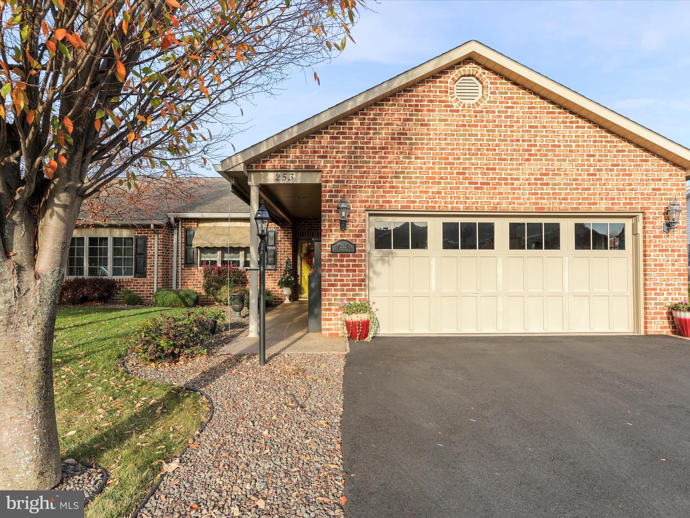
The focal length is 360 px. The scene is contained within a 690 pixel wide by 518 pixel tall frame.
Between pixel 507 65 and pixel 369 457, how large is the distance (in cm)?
786

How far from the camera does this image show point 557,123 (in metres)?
7.78

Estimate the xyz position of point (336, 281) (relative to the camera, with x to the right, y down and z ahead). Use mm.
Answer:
(-179, 460, 7441)

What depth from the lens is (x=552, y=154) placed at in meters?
7.74

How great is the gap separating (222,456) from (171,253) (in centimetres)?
1242

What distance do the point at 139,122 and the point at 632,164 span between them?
9407mm

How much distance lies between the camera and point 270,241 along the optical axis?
559 inches

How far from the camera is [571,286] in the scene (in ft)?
25.9

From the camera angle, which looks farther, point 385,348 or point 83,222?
point 83,222

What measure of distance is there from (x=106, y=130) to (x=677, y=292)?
417 inches

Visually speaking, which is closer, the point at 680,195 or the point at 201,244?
the point at 680,195

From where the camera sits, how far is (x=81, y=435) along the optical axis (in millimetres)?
3791

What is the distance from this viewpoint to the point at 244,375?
17.3 ft

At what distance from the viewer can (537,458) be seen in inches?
126

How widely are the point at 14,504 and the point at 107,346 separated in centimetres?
513

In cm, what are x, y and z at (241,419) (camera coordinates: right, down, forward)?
(-113, 176, 391)

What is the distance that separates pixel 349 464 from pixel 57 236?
9.73ft

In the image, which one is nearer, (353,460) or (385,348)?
(353,460)

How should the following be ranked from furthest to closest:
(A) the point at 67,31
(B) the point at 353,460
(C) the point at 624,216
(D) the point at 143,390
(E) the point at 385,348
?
1. (C) the point at 624,216
2. (E) the point at 385,348
3. (D) the point at 143,390
4. (B) the point at 353,460
5. (A) the point at 67,31

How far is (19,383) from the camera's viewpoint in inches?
101

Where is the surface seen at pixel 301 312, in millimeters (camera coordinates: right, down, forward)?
(-1392, 1703, 11391)

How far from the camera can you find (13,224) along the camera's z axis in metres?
2.55

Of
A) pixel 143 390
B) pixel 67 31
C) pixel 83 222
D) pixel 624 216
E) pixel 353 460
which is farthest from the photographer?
pixel 83 222
